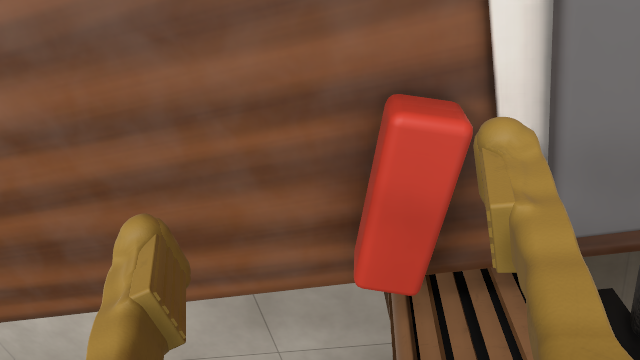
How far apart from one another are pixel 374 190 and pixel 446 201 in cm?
4.5

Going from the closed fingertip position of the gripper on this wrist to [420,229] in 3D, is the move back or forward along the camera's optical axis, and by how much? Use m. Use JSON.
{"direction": "forward", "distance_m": 0.127}

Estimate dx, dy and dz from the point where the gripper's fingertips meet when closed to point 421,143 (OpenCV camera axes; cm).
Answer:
(5.8, -2.9, 9.7)

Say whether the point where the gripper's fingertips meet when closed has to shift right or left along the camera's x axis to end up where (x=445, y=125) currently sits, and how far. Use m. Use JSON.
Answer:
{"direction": "right", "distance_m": 0.071}

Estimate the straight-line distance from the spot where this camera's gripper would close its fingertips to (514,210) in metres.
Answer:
0.06

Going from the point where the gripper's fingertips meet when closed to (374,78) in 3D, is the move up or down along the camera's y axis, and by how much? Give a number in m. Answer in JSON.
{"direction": "up", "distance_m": 0.073}

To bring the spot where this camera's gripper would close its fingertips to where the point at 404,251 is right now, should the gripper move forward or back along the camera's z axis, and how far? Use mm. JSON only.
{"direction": "forward", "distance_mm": 138}

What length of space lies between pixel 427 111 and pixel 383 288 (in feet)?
0.43

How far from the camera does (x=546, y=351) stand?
6.3 cm

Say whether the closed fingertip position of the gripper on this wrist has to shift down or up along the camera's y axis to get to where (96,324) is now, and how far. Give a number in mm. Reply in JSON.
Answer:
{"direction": "down", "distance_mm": 28}

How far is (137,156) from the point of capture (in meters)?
0.31

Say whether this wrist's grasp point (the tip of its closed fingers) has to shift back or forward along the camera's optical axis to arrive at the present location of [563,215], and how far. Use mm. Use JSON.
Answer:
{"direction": "back", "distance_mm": 51}

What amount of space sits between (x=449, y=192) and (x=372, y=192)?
4.7 centimetres

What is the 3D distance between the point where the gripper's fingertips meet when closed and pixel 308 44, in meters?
0.15

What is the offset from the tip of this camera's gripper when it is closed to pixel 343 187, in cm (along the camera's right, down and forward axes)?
(1.8, -0.2, 16.9)

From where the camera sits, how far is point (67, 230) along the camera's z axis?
352 millimetres

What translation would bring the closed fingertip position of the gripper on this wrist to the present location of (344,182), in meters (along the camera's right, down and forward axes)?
(0.018, -0.006, 0.167)

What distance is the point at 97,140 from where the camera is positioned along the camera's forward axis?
30.3 centimetres

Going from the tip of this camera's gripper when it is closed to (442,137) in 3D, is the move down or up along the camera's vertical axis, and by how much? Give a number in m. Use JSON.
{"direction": "up", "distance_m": 0.032}

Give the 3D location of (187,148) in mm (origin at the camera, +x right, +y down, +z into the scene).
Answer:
(-98, -23, 300)
